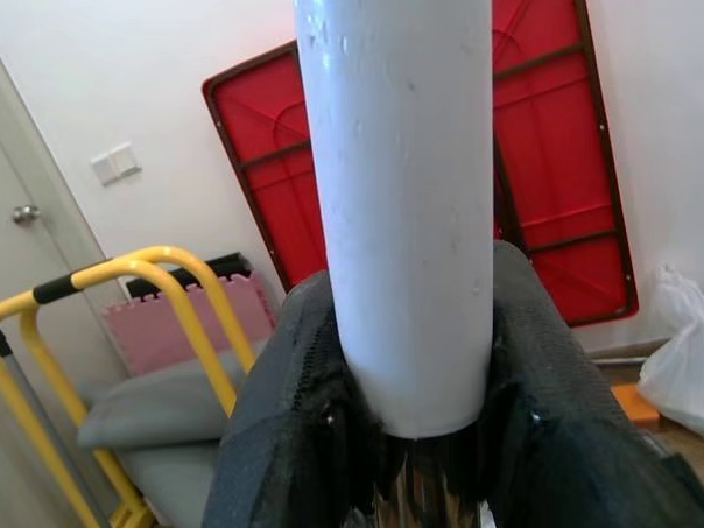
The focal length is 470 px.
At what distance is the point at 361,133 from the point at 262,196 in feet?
3.684

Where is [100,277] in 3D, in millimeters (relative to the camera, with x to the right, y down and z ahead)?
(-530, 29, 986)

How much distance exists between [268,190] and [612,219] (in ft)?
2.511

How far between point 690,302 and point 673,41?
20.74 inches

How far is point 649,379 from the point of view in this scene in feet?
3.493

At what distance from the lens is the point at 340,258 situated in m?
0.062

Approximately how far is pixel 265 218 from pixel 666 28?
91.4 centimetres

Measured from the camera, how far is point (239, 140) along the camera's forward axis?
1112 mm

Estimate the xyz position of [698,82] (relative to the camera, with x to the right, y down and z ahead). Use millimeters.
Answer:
(652, -342, 879)

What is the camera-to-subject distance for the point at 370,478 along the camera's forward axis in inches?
2.65

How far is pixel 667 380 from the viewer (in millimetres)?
1044

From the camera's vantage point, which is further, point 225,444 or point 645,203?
point 645,203

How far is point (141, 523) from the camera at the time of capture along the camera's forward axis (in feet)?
3.984

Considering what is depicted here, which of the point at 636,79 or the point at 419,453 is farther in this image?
the point at 636,79

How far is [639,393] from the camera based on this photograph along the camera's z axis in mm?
1065

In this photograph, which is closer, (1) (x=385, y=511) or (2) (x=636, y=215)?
(1) (x=385, y=511)

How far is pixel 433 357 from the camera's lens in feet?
0.198

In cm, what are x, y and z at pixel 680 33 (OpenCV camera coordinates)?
(60.7, -42.7, 86.3)

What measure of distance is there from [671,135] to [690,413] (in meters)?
0.546

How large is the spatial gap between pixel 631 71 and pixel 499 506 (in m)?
1.063

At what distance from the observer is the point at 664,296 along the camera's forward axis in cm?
101.1
